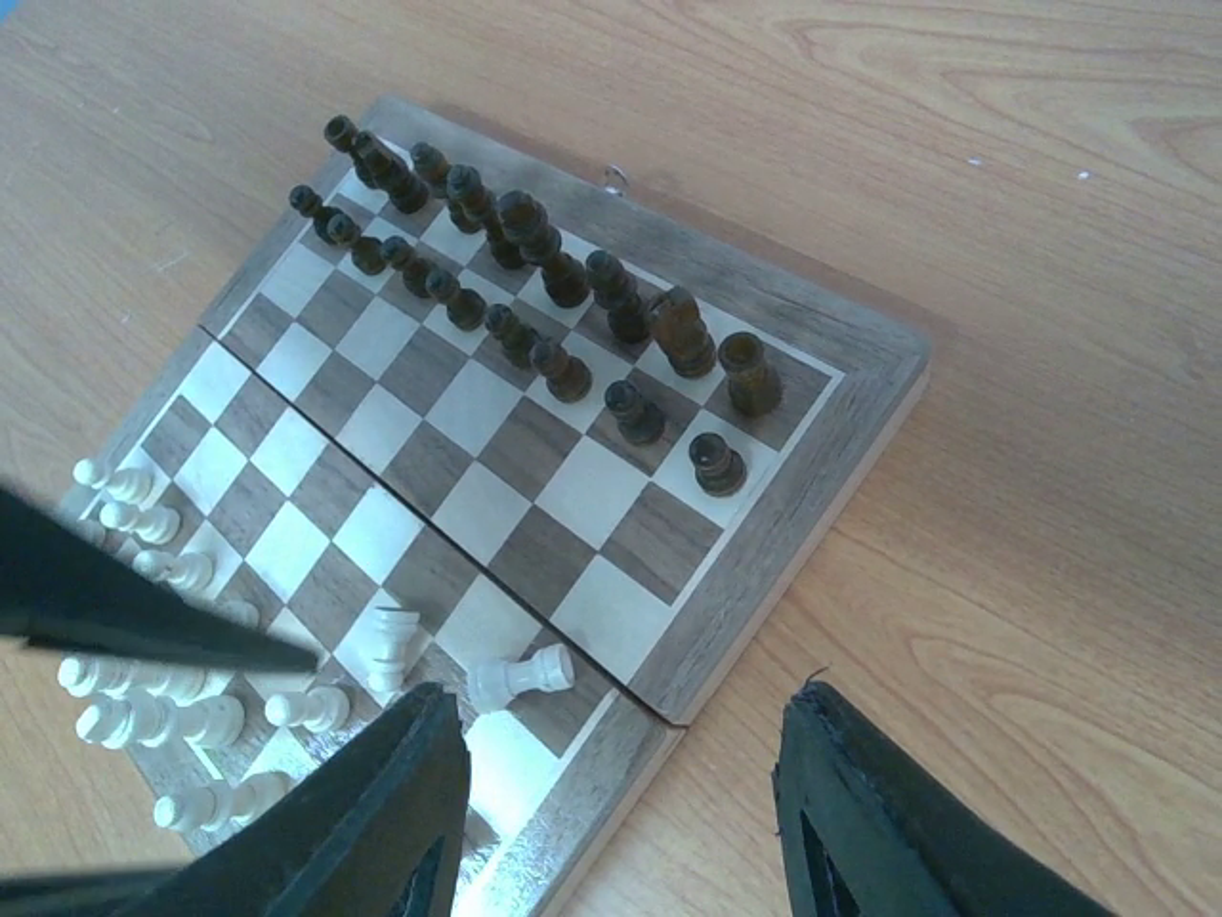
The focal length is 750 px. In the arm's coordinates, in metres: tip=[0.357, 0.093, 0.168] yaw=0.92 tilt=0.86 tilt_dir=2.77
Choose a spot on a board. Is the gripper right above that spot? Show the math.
Board: at (659, 574)
Where the gripper would land: (777, 738)
Error right in the picture ~ -0.029 m
Error up in the picture ~ 0.048 m
Picture right, in the arm's axes = (cos(yaw), sin(yaw)) = (cos(0.92), sin(0.92)) = (0.606, 0.796)
Picture up, in the arm's axes = (-sin(yaw), cos(yaw)) = (-0.796, 0.606)
Move = error right * picture right + error up * picture up = -0.029 * (0.606, 0.796) + 0.048 * (-0.796, 0.606) = (-0.056, 0.006) m
Target = tip + move = (0.357, 0.093) + (-0.056, 0.006) = (0.301, 0.099) m
Distance to move = sqrt((-0.056)**2 + 0.006**2) = 0.056 m
Lined up (within 0.02 m)? 0.056 >= 0.02, so no
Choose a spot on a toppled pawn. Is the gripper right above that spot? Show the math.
Toppled pawn: at (718, 467)
Where the gripper would land: (777, 738)
Error right in the picture ~ -0.005 m
Error up in the picture ~ 0.074 m
Picture right, in the arm's axes = (cos(yaw), sin(yaw)) = (cos(0.92), sin(0.92)) = (0.606, 0.796)
Picture up, in the arm's axes = (-sin(yaw), cos(yaw)) = (-0.796, 0.606)
Move = error right * picture right + error up * picture up = -0.005 * (0.606, 0.796) + 0.074 * (-0.796, 0.606) = (-0.062, 0.041) m
Target = tip + move = (0.357, 0.093) + (-0.062, 0.041) = (0.295, 0.134) m
Distance to move = sqrt((-0.062)**2 + 0.041**2) = 0.074 m
Lined up (within 0.02 m)? 0.074 >= 0.02, so no
